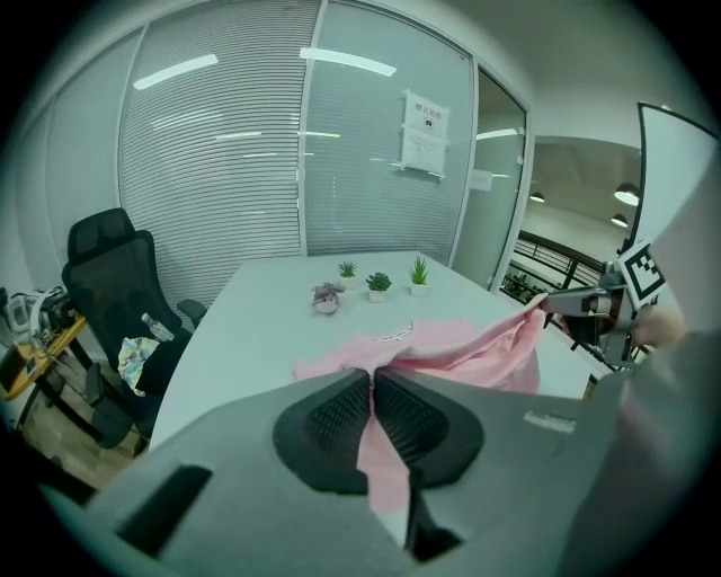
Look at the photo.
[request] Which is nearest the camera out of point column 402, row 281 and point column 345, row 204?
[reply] Point column 402, row 281.
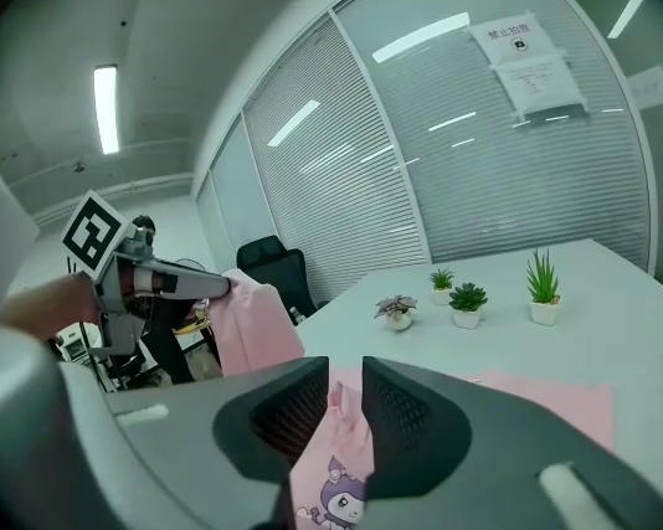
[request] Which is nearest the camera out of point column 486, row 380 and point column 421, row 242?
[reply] Point column 486, row 380.
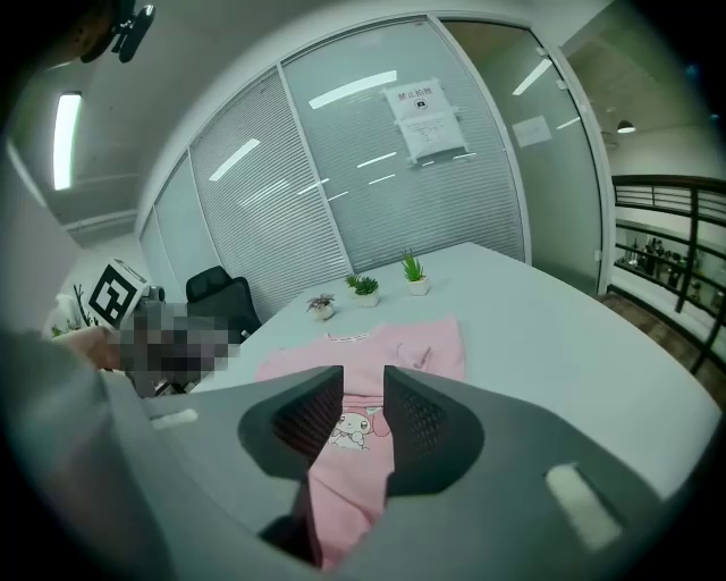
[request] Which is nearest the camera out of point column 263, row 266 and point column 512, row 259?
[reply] Point column 512, row 259.
